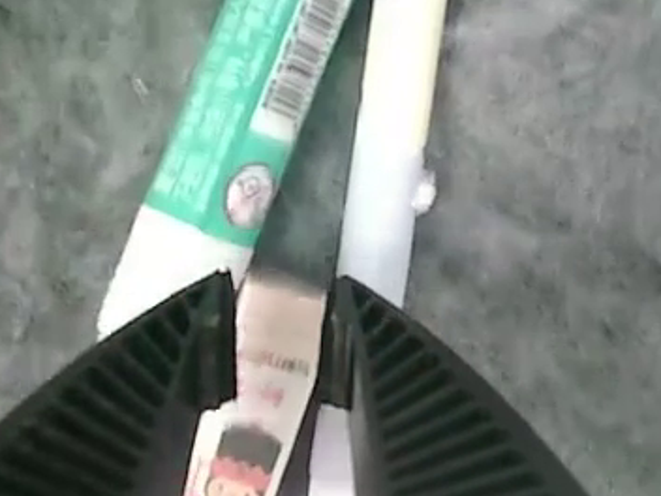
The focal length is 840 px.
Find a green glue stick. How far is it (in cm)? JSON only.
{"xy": [254, 85], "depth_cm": 13.4}
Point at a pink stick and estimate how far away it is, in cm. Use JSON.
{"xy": [231, 470], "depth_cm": 13.8}
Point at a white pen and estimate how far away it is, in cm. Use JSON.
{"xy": [414, 19], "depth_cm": 14.0}
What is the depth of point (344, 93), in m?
0.15
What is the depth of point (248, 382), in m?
0.14
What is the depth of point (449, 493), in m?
0.09
